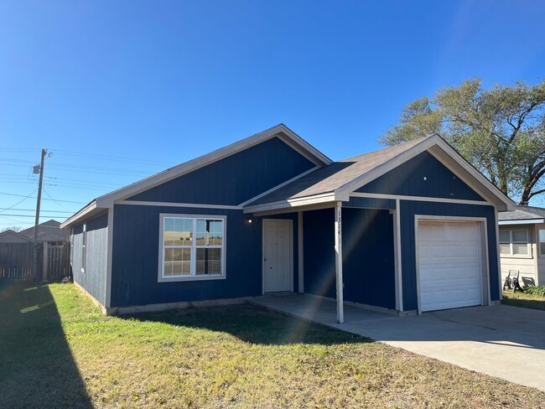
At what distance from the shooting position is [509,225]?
14.1 m

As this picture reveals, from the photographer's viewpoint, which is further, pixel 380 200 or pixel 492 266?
pixel 492 266

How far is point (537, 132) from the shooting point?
22469mm

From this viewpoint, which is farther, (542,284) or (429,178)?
(542,284)

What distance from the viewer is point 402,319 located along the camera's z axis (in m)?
8.08

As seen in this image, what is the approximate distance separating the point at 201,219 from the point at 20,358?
511 centimetres

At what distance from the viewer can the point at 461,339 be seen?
255 inches

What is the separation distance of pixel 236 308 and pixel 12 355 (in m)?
4.95

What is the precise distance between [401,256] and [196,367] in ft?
17.5

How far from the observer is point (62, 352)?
580 cm

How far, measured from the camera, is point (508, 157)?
2273 cm

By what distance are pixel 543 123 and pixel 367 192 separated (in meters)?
20.4

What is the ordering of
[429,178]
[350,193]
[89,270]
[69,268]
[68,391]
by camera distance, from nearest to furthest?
[68,391] < [350,193] < [429,178] < [89,270] < [69,268]

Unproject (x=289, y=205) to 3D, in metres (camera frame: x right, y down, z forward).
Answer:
(0.39, 0.03, 8.69)

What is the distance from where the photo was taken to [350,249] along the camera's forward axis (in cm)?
1000

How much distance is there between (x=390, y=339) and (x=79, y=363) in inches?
190

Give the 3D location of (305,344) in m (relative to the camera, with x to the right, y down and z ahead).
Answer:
(0.54, 2.27, 6.17)

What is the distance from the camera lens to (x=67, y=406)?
3910 millimetres

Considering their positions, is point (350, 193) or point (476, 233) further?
point (476, 233)

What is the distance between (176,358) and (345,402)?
260cm

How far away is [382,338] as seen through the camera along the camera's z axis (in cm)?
655

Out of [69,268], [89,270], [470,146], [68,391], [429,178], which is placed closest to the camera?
[68,391]

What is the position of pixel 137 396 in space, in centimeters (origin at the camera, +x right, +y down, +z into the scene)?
(-149, 211, 417)
